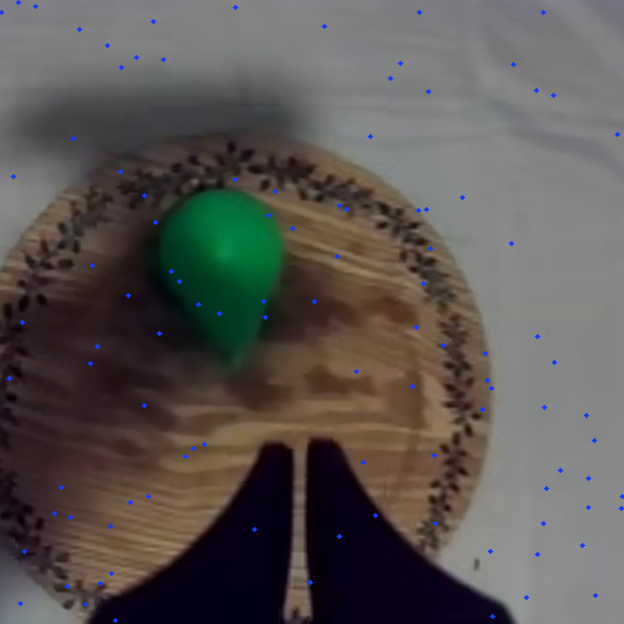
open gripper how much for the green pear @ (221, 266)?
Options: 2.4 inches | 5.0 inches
2.4 inches
